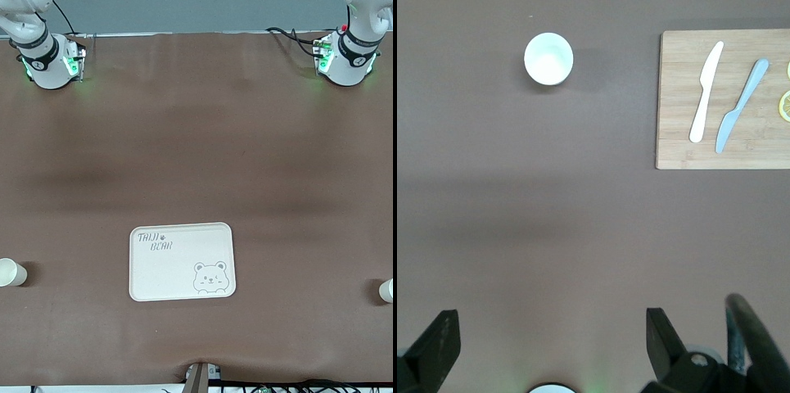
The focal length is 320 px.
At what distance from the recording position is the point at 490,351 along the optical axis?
26.33 inches

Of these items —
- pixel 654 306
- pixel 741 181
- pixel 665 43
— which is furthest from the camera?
pixel 654 306

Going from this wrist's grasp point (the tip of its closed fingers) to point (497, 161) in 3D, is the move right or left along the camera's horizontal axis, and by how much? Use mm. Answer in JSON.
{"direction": "left", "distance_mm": 162}

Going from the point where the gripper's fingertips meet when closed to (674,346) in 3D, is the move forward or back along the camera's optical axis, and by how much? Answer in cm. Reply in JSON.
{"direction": "back", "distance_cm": 4.6}

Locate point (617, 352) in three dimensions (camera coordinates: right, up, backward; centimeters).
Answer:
(5.1, -33.5, -68.0)

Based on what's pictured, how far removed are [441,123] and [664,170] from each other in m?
0.429

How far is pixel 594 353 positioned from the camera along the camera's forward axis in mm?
679

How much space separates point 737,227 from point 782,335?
26.4 centimetres

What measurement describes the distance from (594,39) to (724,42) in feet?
0.730

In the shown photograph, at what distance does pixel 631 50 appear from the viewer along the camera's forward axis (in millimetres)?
566

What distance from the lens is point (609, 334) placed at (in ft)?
2.202

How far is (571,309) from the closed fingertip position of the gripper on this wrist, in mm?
525

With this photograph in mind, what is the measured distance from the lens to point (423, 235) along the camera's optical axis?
0.615 meters

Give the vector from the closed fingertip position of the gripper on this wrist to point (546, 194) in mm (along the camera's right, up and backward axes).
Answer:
(-69, 64, -447)

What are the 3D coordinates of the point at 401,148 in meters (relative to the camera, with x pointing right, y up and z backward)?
(-0.368, 0.092, -0.581)

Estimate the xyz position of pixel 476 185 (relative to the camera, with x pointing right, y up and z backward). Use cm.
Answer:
(-22.6, 2.1, -60.0)

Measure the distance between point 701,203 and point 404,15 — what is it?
643mm

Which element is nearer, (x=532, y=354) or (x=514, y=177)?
(x=514, y=177)

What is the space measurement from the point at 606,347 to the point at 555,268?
0.209m

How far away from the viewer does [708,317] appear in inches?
26.45

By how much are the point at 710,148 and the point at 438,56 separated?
52.3 cm

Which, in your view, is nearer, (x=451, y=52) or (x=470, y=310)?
(x=451, y=52)

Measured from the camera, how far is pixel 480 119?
578 millimetres

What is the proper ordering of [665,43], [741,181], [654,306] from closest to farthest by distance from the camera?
[665,43], [741,181], [654,306]

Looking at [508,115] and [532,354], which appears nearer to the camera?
[508,115]

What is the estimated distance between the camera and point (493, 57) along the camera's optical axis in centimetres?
55.9

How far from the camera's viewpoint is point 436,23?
0.543m
